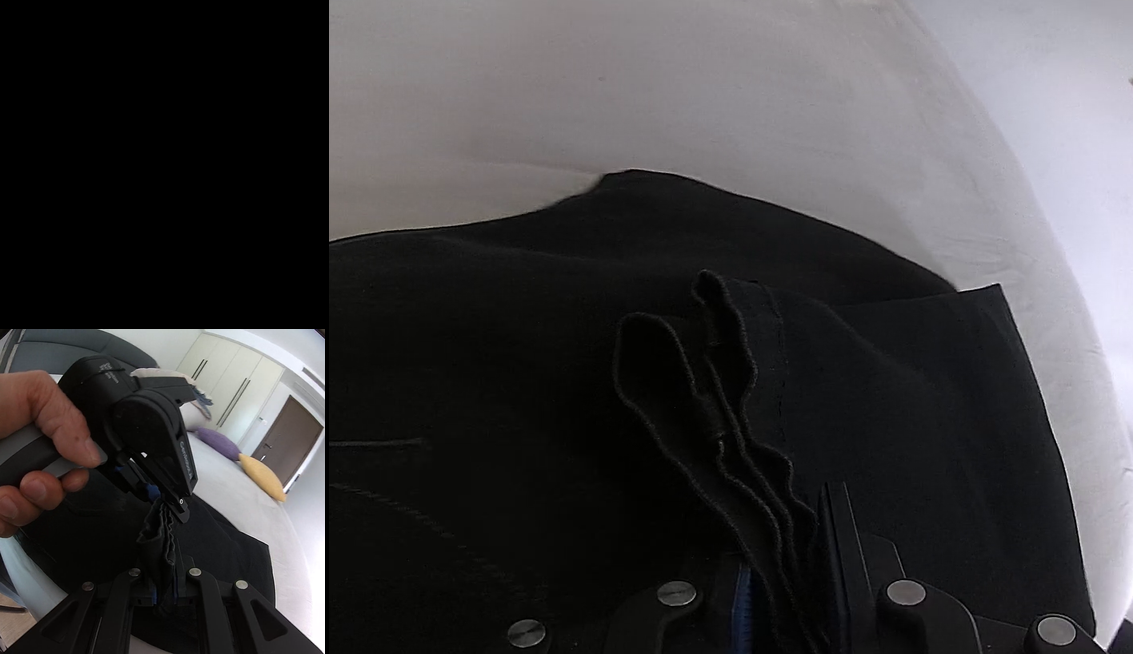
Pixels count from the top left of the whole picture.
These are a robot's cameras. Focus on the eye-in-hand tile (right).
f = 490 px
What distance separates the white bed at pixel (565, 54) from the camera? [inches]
9.7
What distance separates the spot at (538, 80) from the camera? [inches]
8.9
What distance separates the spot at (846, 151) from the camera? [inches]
14.8
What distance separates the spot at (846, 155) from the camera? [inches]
14.7
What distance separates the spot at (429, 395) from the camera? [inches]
4.5
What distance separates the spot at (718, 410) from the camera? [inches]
5.1
